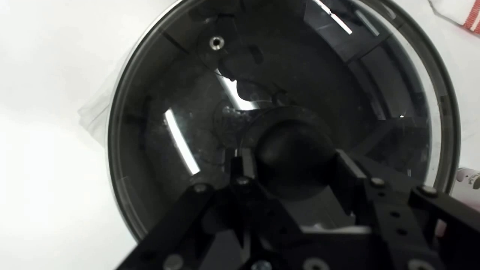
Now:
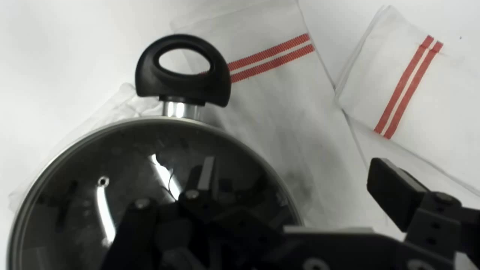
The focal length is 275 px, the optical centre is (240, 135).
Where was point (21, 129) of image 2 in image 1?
[84, 43]
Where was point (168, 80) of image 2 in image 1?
out of view
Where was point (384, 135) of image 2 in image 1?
[476, 31]
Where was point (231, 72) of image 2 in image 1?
out of view
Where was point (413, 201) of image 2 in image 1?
on the gripper
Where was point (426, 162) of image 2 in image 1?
out of view
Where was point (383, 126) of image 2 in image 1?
[474, 20]
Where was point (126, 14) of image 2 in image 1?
out of view
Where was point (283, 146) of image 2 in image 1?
hidden
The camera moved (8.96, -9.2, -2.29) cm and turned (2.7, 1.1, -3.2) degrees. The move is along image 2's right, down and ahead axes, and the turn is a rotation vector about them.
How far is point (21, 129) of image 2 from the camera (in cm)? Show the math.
Match in image 1: (84, 43)
Lens distortion: small
Without the rotation = (84, 43) rotated by (-2.7, -1.1, 3.2) degrees = (84, 48)
Disparity in y = 48 - 129 = -81 px
Pixels from centre = 48 - 135 = -87 px
Depth = (focal length × move down - pixels from centre × move ahead) / disparity = (275 × (-9.2) - (-87) × (-2.29)) / (-81) = (-2530 - 199.23) / (-81) = -2729.23 / (-81) = 33.7 cm
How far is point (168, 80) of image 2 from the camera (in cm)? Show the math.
Match in image 1: out of view, so can't triangulate
Estimated depth ≈ 22.8 cm
